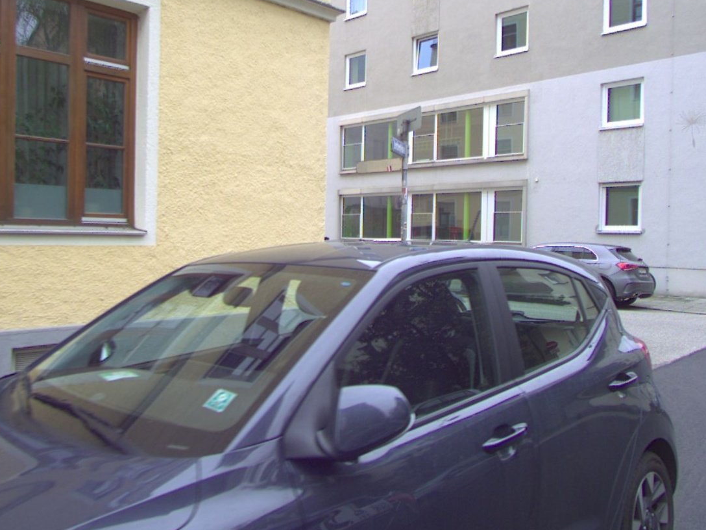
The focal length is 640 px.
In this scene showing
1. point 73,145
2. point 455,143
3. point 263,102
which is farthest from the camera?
point 455,143

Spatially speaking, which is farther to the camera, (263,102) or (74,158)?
(263,102)

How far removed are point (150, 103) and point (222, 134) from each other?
0.84m

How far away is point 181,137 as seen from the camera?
5.89 meters

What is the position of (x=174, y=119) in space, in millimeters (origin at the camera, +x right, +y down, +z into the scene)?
(-1683, -1313, 5838)

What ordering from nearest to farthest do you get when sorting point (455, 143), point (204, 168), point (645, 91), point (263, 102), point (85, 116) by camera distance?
point (85, 116) → point (204, 168) → point (263, 102) → point (645, 91) → point (455, 143)

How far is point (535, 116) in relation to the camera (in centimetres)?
2071

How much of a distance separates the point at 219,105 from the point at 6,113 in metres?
2.03

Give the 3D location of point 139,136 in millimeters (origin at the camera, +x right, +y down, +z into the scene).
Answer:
(-1987, -1140, 5728)

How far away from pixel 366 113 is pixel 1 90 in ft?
69.4

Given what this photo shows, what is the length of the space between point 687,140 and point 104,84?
54.4 ft

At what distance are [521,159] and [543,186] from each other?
1.14 metres

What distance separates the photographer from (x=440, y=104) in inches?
903

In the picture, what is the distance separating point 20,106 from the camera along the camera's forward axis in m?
5.38

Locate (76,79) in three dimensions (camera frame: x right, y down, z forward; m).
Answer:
(-2.38, -1.53, 5.24)

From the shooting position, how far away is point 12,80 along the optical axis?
5115mm

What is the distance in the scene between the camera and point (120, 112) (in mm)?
5806

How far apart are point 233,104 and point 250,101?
23cm

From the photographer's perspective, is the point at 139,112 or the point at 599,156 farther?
the point at 599,156

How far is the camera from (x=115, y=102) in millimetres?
5866

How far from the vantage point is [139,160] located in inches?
226

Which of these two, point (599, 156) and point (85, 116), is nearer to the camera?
point (85, 116)

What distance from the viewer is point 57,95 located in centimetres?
547
